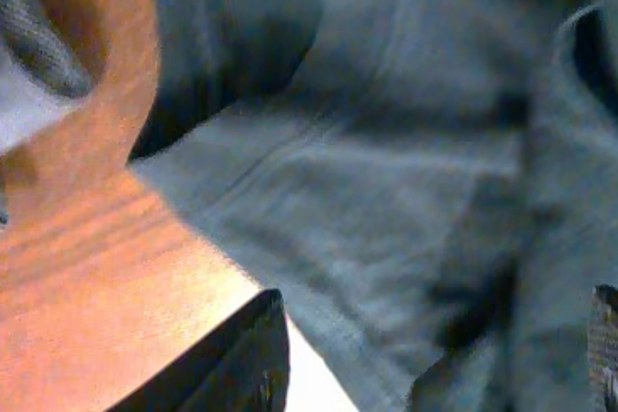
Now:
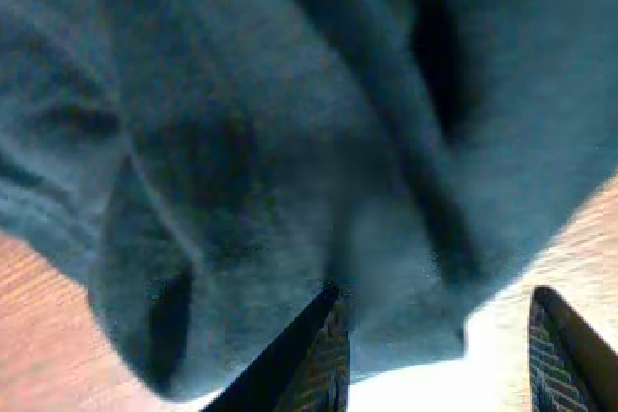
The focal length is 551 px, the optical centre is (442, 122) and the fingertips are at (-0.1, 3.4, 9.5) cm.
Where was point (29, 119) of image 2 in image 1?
[396, 276]
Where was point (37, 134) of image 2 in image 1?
[398, 290]
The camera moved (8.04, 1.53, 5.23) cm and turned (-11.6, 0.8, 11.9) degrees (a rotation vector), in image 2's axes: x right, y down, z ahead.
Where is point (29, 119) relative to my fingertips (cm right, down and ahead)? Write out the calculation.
Same point in image 1: (396, 276)
Lens distortion: small
Without the rotation = (396, 276) rotated by (11.6, -0.8, -11.9) degrees = (410, 168)
Disparity in x = 410 - 29 = 381 px
Pixels from centre = 410 - 442 = -32 px
Depth = (focal length · move right - pixels from centre · move ahead) / disparity = (551 · 8.04 - (-32) · 5.23) / 381 = (4430.04 - (-167.36)) / 381 = 4597.4 / 381 = 12.1 cm
Right of the camera = (x - centre x) · depth / focal length = (29 - 442) · 12.1 / 551 = -9.1 cm
Down from the camera = (y - centre y) · depth / focal length = (119 - 122) · 12.1 / 551 = -0.1 cm
From the fingertips = (right, down, depth) - fingertips = (-9.1, -0.1, 12.1) - (-0.1, 3.4, 9.5) = (-9.0, -3.5, 2.6) cm
Is that point where the fingertips would close? no
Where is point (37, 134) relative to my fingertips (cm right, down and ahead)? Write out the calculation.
Same point in image 1: (398, 290)
Lens distortion: small
Without the rotation = (398, 290) rotated by (11.6, -0.8, -11.9) degrees = (415, 180)
Disparity in x = 415 - 37 = 378 px
Pixels from centre = 415 - 442 = -27 px
Depth = (focal length · move right - pixels from centre · move ahead) / disparity = (551 · 8.04 - (-27) · 5.23) / 378 = (4430.04 - (-141.21)) / 378 = 4571.25 / 378 = 12.1 cm
Right of the camera = (x - centre x) · depth / focal length = (37 - 442) · 12.1 / 551 = -8.9 cm
Down from the camera = (y - centre y) · depth / focal length = (134 - 122) · 12.1 / 551 = 0.3 cm
From the fingertips = (right, down, depth) - fingertips = (-8.9, 0.3, 12.1) - (-0.1, 3.4, 9.5) = (-8.8, -3.1, 2.6) cm
Is that point where the fingertips would close? no
